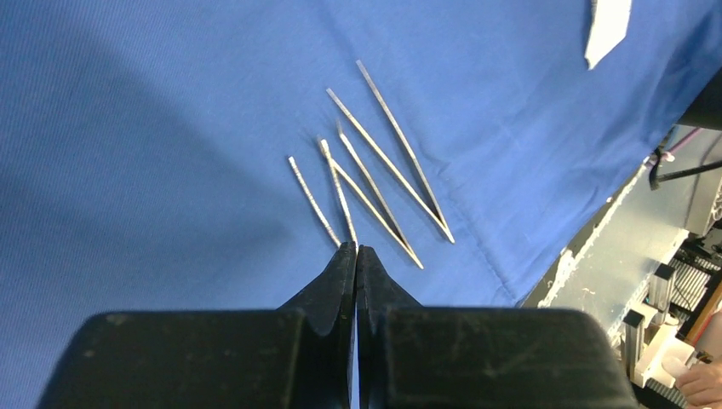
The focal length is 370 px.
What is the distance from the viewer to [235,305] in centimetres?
16.5

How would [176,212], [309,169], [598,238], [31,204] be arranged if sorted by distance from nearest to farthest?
[31,204] < [176,212] < [309,169] < [598,238]

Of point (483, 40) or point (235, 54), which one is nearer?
point (235, 54)

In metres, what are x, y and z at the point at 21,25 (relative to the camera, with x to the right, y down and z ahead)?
(-0.088, -0.047, 0.094)

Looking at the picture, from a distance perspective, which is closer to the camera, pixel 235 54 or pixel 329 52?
pixel 235 54

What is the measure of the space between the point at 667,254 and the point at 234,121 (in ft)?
2.95

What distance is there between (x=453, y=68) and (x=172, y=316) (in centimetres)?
18.9

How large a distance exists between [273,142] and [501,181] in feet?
0.56

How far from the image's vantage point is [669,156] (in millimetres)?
448

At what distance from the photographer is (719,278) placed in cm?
237.3

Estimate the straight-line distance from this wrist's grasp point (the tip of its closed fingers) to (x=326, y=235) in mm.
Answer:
36

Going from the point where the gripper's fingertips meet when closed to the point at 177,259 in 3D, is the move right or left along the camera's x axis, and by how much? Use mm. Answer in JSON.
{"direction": "left", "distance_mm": 68}

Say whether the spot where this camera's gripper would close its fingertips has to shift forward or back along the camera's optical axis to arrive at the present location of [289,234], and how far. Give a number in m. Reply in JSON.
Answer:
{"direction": "forward", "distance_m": 0.019}

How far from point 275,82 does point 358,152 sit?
0.171 ft

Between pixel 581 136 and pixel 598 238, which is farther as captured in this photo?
pixel 598 238

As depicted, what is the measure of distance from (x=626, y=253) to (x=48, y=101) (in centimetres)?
65.7

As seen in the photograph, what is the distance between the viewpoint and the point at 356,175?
0.18 m

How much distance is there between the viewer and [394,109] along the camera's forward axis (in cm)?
17.8

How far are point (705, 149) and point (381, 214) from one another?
0.66 m

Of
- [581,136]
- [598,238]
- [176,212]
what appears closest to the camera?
[176,212]

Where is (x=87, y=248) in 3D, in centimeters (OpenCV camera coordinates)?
(-9.1, 1.4, 12.2)

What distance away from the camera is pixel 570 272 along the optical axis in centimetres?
41.7

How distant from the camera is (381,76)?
16.6 centimetres

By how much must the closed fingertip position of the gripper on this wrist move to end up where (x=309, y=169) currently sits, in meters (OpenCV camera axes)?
(-0.020, -0.034, 0.013)

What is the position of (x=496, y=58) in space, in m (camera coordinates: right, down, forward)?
(0.078, -0.085, 0.208)

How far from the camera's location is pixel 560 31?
235mm

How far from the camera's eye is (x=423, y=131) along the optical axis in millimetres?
195
